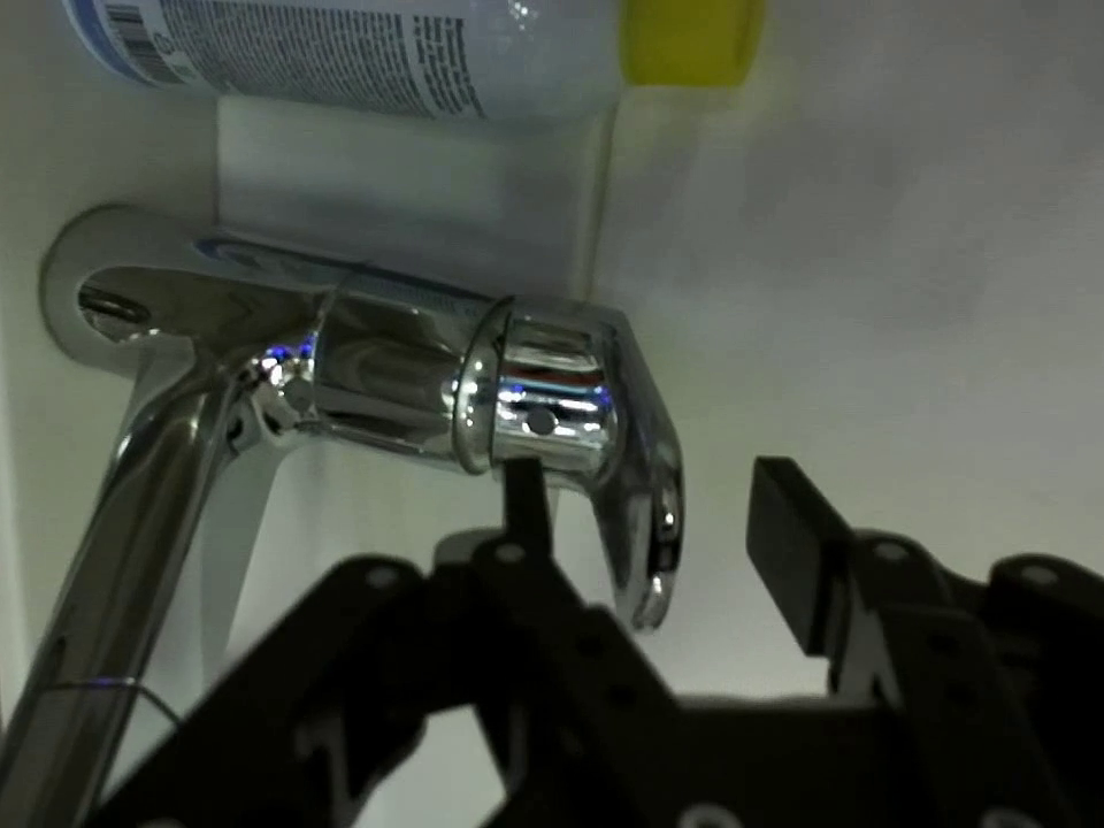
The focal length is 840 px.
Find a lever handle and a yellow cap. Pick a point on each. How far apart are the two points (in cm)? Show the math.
Lever handle: at (650, 529), depth: about 21.0 cm
Yellow cap: at (689, 39), depth: about 20.3 cm
Difference across the image: about 11.9 cm
Depth difference = 21.0 - 20.3 = 0.7 cm
Distance = sqrt(difference across the image^2 + depth difference^2) = sqrt(11.9^2 + 0.7^2) = 11.9 cm
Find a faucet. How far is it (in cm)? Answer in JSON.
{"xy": [397, 368], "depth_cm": 23.1}
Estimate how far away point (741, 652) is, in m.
0.31
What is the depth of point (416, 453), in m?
0.24
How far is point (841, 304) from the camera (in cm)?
26.5
